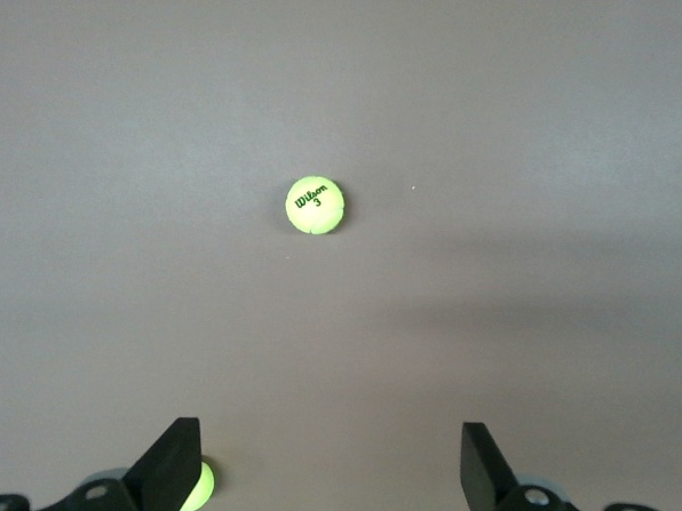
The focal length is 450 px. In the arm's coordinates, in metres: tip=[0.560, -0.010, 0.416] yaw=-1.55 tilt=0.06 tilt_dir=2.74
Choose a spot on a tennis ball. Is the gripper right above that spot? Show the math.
Tennis ball: pixel (314, 206)
Going straight down, the gripper lands at: (359, 281)
Gap right in the image ≈ -0.047 m
Gap up in the image ≈ 0.096 m
Image right, in the arm's axes = (cos(yaw), sin(yaw)) = (cos(-1.55), sin(-1.55)) = (0.021, -1.000)
Image up, in the arm's axes = (-sin(yaw), cos(yaw)) = (1.000, 0.021)
Move = gap right * image right + gap up * image up = -0.047 * (0.021, -1.000) + 0.096 * (1.000, 0.021) = (0.095, 0.049) m
Goal = tip + move = (0.560, -0.010) + (0.095, 0.049) = (0.655, 0.039) m
Distance to move = sqrt(0.095^2 + 0.049^2) = 0.107 m
Lined up (within 0.02 m)? 0.107 >= 0.02, so no
